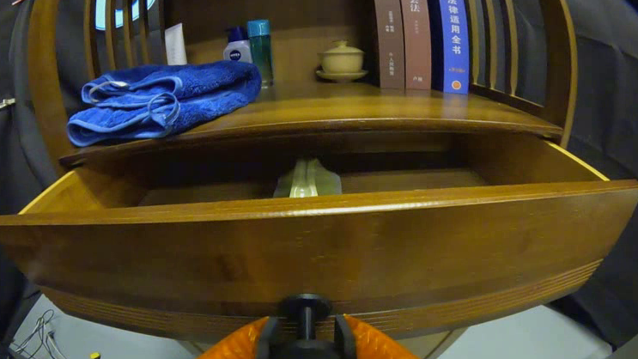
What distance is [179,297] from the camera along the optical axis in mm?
127

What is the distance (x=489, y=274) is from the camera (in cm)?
12.7

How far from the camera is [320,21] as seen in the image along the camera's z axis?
0.453 metres

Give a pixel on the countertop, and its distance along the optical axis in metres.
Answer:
(355, 112), 0.227 metres

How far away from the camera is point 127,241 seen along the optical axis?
0.365ft

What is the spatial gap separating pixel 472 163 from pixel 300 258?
11.82 inches

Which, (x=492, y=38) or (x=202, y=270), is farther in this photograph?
(x=492, y=38)

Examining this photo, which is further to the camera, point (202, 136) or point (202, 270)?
point (202, 136)

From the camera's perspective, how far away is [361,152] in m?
0.364

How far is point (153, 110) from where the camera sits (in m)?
0.192

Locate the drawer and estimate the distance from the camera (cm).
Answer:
(312, 248), 11.5 cm

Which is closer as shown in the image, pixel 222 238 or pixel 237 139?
pixel 222 238

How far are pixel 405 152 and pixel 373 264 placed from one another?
10.91 inches

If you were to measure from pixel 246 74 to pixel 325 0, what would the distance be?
0.297 meters

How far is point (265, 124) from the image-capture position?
208 mm

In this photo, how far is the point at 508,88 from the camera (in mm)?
287

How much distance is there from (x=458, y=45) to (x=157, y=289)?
44.7 cm

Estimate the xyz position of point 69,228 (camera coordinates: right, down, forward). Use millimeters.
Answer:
(-141, 26, 109)

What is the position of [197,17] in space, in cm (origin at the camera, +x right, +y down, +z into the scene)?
(-23.3, -37.9, 43.0)
